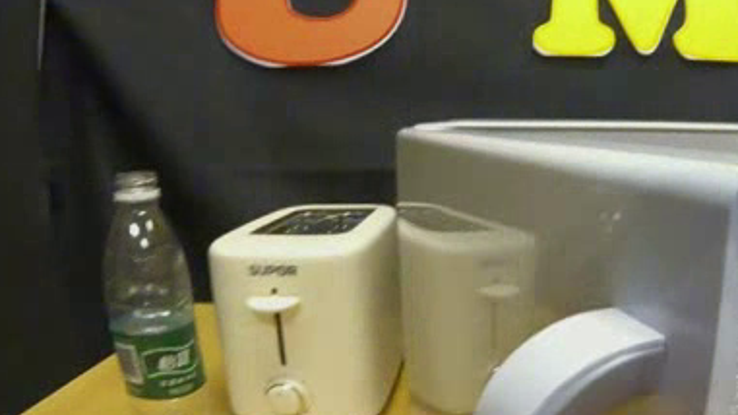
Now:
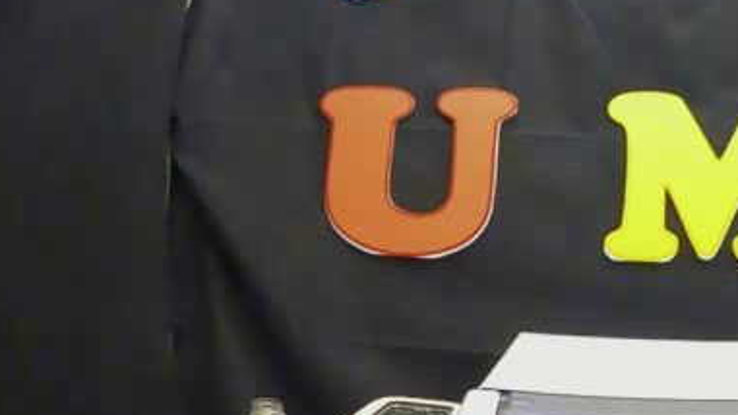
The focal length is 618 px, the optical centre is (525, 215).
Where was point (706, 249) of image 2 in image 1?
[645, 43]
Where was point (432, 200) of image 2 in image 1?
[338, 3]
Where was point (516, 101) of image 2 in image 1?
out of view
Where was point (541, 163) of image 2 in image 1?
out of view
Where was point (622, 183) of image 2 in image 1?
out of view
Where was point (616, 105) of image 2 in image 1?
out of view
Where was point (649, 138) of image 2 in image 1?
out of view
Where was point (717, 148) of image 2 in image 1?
out of view
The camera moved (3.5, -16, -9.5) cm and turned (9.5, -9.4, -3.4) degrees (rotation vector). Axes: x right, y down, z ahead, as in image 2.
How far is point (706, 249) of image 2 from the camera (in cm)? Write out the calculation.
Same point in image 1: (645, 43)
Lens distortion: too large to triangulate
Estimated depth ≈ 89.2 cm
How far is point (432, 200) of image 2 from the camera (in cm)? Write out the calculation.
Same point in image 1: (338, 3)
Lens distortion: too large to triangulate
Estimated depth ≈ 91.3 cm
